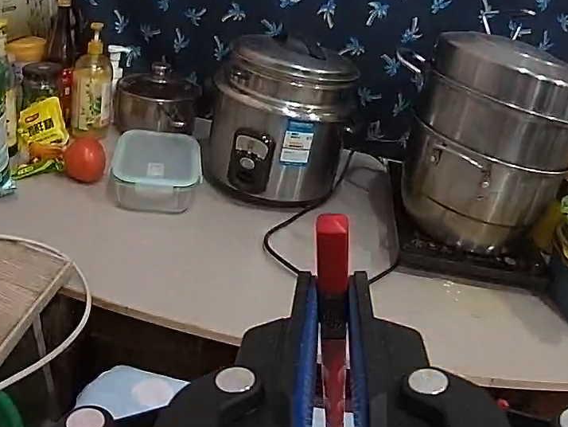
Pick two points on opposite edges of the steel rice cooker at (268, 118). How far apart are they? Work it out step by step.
True size ≈ 23.0 cm
Edges: (213, 112), (347, 128)
Size in pixels = sqrt((347 - 213)^2 + (128 - 112)^2) = 135 px
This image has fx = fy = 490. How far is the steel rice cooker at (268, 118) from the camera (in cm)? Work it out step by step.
Distance = focal length * true size / size in pixels = 490 * 23.0 / 135 = 83.5 cm
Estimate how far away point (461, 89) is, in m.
0.70
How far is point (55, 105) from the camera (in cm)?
79.8
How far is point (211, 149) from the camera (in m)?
0.84
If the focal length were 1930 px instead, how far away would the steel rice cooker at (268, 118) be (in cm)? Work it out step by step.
Distance = focal length * true size / size in pixels = 1930 * 23.0 / 135 = 328.8 cm
